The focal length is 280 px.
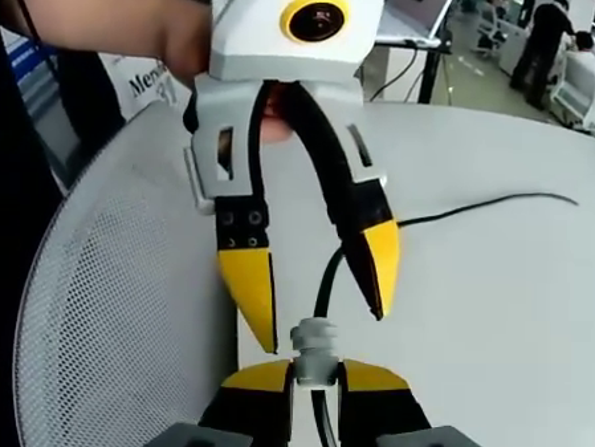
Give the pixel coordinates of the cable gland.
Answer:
(312, 352)

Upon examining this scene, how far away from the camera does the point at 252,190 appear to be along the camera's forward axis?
116mm

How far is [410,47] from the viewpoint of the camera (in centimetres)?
39.7

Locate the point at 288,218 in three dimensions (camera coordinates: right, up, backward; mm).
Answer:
(-11, 6, -337)

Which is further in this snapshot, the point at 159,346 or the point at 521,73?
the point at 521,73

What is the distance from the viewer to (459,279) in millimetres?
275

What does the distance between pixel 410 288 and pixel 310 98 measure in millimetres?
223

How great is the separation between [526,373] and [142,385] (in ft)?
1.24

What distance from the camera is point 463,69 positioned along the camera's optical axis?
99.80 inches

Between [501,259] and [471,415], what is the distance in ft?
0.65

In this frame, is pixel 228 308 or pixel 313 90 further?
pixel 228 308

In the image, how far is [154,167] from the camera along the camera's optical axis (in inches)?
9.95

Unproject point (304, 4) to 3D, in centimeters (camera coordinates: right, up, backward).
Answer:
(0.2, 7.8, -7.8)

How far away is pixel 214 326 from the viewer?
269 mm

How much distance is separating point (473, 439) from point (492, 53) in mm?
4451

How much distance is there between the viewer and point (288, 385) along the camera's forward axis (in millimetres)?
85

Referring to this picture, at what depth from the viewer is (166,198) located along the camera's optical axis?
10.31 inches

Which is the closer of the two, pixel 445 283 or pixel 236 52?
pixel 236 52
